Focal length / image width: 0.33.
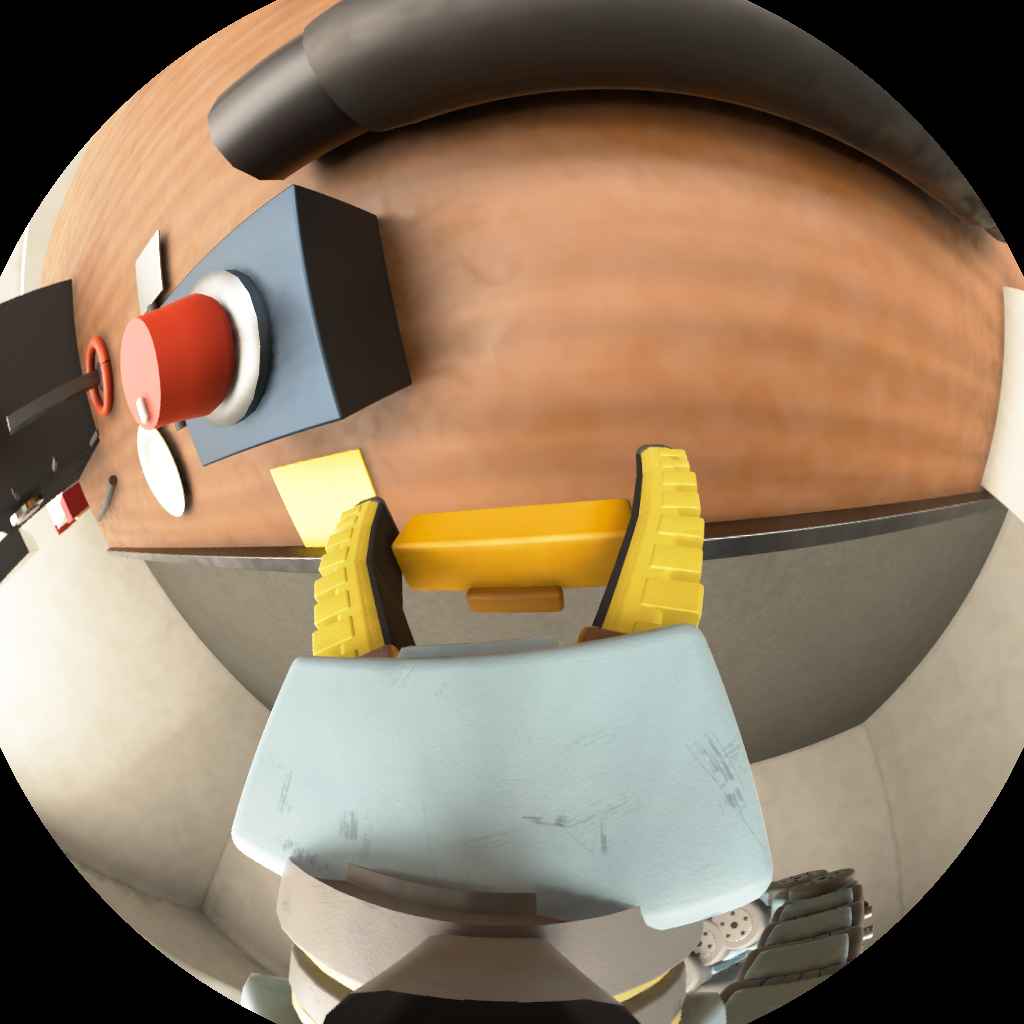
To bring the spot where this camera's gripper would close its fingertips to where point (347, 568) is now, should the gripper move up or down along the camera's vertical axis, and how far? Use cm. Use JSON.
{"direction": "down", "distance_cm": 2.3}

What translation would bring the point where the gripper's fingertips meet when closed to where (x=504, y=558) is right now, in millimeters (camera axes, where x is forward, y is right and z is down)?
(-24, -1, 21)

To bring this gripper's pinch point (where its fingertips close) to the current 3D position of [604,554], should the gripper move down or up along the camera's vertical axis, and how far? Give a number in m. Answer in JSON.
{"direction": "down", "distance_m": 0.019}

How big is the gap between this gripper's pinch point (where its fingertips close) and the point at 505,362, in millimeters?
94

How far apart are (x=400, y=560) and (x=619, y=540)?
80 mm

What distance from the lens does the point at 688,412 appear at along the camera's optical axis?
0.183 meters

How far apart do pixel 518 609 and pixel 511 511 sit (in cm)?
3.7

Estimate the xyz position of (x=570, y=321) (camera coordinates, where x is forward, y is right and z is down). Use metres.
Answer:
(0.168, 0.033, -0.107)

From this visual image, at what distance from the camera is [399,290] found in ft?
0.552

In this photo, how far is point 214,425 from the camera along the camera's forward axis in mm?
133

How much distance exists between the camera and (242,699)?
3491mm

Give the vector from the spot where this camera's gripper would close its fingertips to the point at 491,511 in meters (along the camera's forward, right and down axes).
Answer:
(-0.009, -0.007, 0.005)

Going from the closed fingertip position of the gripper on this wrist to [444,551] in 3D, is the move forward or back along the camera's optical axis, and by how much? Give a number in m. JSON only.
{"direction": "back", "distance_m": 0.021}

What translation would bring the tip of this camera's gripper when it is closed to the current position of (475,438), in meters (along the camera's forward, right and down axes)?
(0.074, -0.022, -0.042)

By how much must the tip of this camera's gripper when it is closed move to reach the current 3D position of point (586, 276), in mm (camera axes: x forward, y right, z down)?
(12, 42, -124)

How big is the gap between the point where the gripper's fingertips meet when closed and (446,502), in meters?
0.112

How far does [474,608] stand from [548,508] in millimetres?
47

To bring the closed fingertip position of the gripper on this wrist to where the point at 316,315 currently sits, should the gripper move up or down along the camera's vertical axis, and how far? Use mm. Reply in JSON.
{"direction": "up", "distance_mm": 77}

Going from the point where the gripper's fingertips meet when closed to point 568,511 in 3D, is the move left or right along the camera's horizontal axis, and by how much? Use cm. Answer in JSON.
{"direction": "right", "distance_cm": 2.2}

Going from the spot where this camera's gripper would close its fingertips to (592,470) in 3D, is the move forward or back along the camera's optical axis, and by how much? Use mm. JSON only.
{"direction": "forward", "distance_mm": 73}
